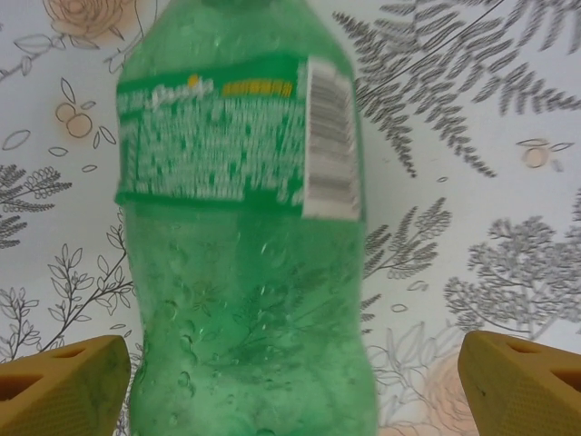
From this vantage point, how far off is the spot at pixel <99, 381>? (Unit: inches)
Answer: about 3.2 inches
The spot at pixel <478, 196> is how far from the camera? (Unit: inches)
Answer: about 5.0 inches
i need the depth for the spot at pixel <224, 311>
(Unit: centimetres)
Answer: about 7.0 centimetres
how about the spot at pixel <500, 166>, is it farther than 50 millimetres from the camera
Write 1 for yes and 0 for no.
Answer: 1
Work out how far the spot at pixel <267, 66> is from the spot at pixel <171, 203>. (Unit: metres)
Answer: about 0.032 metres
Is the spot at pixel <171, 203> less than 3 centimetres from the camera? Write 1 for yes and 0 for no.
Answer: 0
